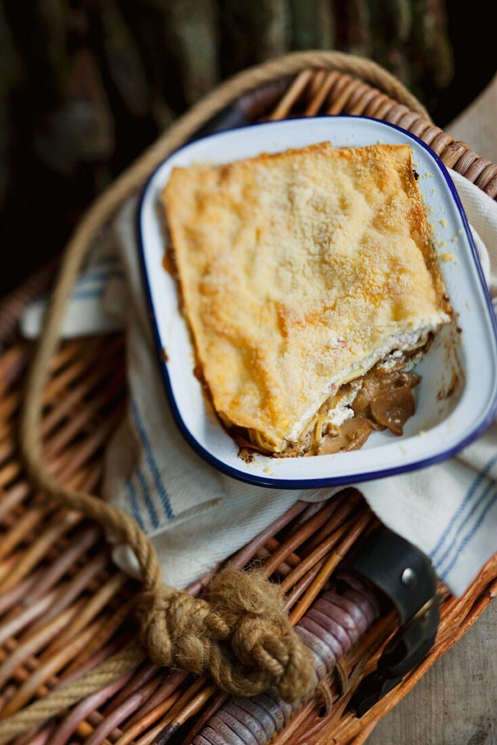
Going straight from the mushroom slice near column 381, row 387 to the baked lasagne slice near column 306, row 290 covers 6.7 centimeters.
The baked lasagne slice near column 306, row 290 measures 14.3 centimeters across.
The longest visible dimension of the mushroom slice near column 381, row 387 is 3.9 centimeters.
The distance from the camera to the baked lasagne slice near column 306, row 290 comes out to 56.5 centimeters.
The camera is separated from the mushroom slice near column 381, row 387 by 56.0 centimeters.
